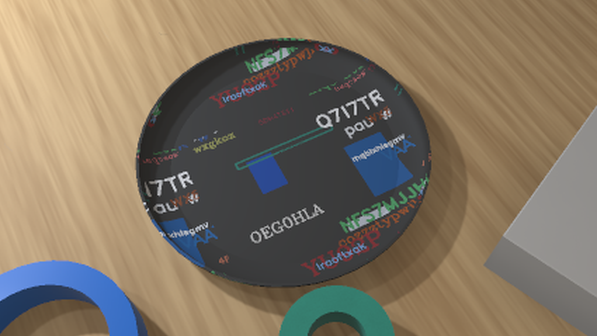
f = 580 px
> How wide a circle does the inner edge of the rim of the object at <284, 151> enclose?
Roughly 18.2cm.
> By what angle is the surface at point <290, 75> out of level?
Roughly 3 degrees.
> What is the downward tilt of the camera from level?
Roughly 58 degrees.
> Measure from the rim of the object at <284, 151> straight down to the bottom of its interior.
Roughly 1.3cm.
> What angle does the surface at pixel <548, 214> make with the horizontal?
Roughly 0 degrees.
